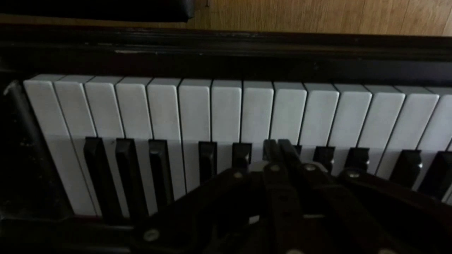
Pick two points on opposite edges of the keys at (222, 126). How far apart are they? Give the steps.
Actual size ≈ 2.2 cm
Endpoints: (212, 126), (239, 126)
Apparent size = 239 − 212 = 27 px
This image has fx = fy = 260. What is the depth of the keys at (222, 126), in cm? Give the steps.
Depth = focal length × actual size / apparent size = 260 × 2.2 / 27 = 21.2 cm
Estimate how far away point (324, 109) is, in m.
0.192
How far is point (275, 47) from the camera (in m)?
0.202
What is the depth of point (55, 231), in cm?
24.8
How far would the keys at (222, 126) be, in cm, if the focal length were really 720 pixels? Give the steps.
Depth = focal length × actual size / apparent size = 720 × 2.2 / 27 = 58.7 cm
